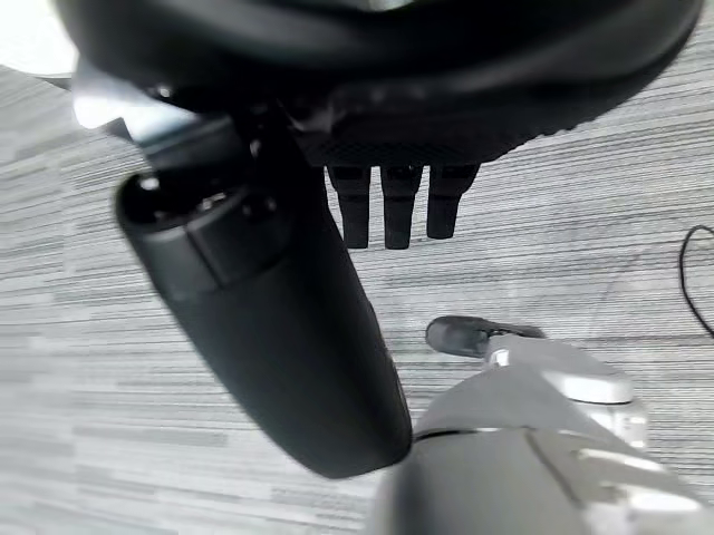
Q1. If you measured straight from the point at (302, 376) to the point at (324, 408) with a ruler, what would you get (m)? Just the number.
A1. 0.013

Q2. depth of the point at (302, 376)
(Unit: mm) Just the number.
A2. 71

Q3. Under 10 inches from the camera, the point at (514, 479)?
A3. Yes

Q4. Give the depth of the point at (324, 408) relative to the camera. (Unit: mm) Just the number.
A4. 79

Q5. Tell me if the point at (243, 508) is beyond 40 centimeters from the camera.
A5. Yes

